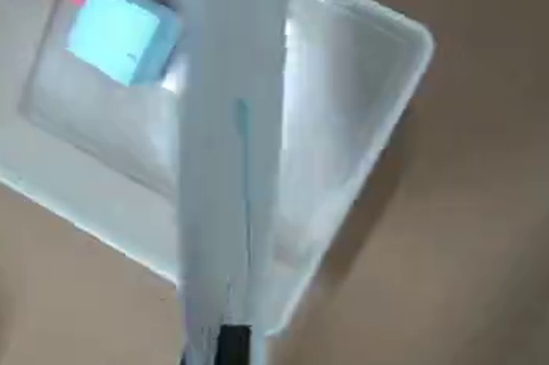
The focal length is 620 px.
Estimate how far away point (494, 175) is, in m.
0.478
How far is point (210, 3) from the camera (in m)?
0.128
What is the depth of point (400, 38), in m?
0.465
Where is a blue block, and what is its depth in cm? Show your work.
Pixel: (122, 34)
Opposite edges: (78, 11), (169, 57)
Apparent size = sqrt((169 - 78)^2 + (57 - 11)^2) = 102 px
Real size ≈ 8.0 cm
Distance from the camera = focal length * real size / apparent size = 620 * 8.0 / 102 = 48.6 cm
